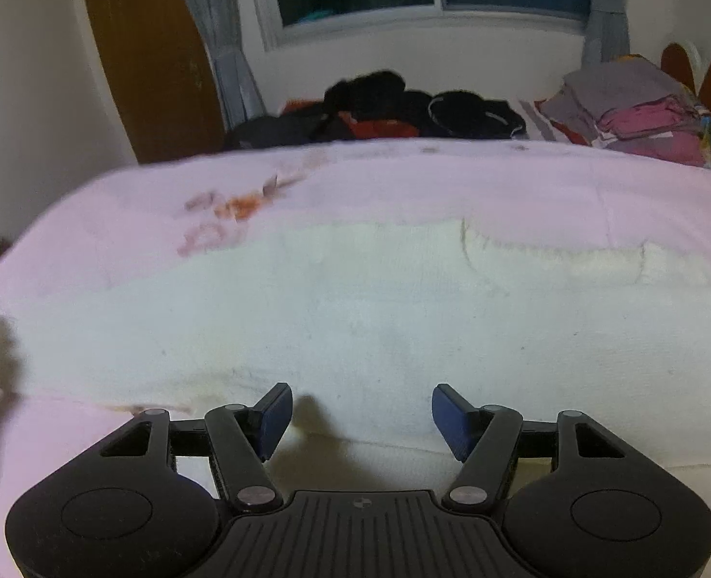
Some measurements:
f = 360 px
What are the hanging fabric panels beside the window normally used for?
They are normally used to cover the window, blocking light and giving privacy.
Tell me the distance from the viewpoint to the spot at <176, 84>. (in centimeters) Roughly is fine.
173 cm
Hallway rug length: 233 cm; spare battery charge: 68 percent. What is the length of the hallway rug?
The hallway rug is 233 cm long.
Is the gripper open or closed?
The gripper is open.
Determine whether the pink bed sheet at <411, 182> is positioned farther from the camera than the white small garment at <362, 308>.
yes
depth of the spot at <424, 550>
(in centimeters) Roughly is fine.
4 cm
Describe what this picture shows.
A black two-fingered gripper is held over a white garment spread on a pink sheet, with piles of clothes, a window and a brown door in the background.
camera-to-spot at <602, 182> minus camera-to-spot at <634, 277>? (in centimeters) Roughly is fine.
9 cm
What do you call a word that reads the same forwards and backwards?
It is called a palindrome.
